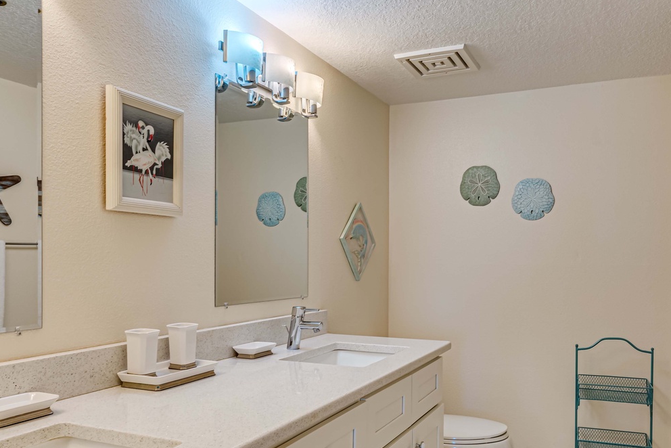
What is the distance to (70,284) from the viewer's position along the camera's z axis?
59.5 inches

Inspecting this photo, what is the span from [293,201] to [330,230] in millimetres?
352

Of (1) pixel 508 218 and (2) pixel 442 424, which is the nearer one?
(2) pixel 442 424

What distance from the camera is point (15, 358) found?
4.51ft

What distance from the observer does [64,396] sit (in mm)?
1437

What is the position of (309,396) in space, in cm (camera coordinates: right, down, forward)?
(-6, 43, 141)

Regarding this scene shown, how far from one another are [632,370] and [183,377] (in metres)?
2.33

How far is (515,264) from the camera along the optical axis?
3106 millimetres

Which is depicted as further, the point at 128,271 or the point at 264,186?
the point at 264,186

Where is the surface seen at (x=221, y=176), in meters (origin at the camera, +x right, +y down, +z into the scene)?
(-0.40, -0.17, 2.07)

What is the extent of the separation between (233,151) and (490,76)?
1.49m

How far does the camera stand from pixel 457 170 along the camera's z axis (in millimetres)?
3288

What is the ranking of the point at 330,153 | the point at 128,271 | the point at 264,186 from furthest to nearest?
the point at 330,153, the point at 264,186, the point at 128,271

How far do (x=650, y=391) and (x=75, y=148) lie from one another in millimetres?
2678

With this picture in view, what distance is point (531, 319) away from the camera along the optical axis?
305 cm

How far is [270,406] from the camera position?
1.33 metres

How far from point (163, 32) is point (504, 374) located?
94.6 inches

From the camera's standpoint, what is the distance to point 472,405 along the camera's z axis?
3.17 metres

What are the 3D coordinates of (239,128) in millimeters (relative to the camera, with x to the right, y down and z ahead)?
(-349, -346, 2156)

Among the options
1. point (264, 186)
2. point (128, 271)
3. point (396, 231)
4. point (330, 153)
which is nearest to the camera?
point (128, 271)

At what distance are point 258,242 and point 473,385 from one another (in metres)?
1.65

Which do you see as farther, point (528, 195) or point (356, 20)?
point (528, 195)

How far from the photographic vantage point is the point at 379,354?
2254 millimetres
